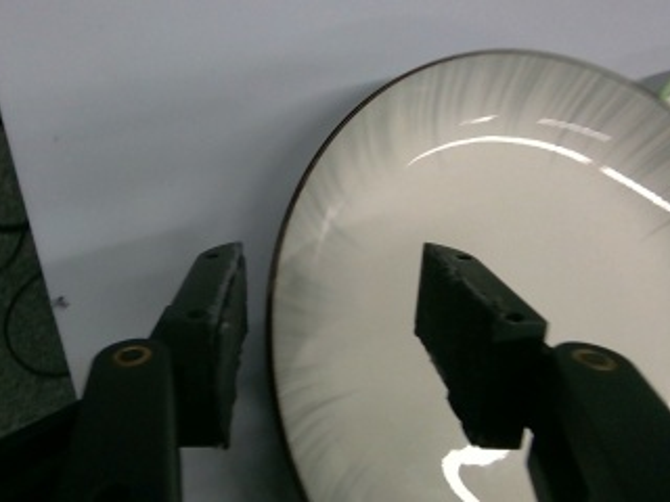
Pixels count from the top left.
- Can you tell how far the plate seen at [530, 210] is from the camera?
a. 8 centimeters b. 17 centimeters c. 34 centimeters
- b.
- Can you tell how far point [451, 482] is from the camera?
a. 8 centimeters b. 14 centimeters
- b.
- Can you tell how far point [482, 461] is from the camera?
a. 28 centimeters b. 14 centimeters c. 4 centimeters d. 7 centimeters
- b.
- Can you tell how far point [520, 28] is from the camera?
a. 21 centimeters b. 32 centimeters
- a.
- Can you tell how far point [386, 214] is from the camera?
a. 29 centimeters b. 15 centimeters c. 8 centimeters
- b.
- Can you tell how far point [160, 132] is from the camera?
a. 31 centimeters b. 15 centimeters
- b.
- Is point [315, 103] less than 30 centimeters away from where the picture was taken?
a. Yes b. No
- a.
